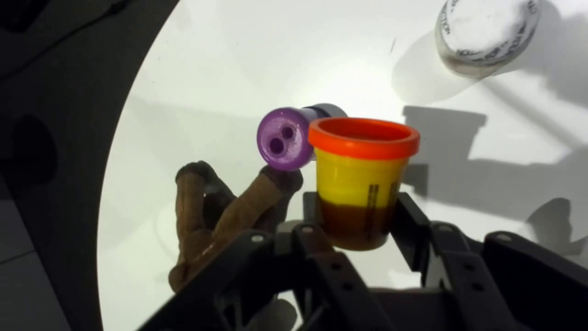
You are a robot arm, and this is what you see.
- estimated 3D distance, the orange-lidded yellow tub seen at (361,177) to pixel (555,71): 166mm
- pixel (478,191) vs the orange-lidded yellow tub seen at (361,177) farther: pixel (478,191)
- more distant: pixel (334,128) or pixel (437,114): pixel (437,114)
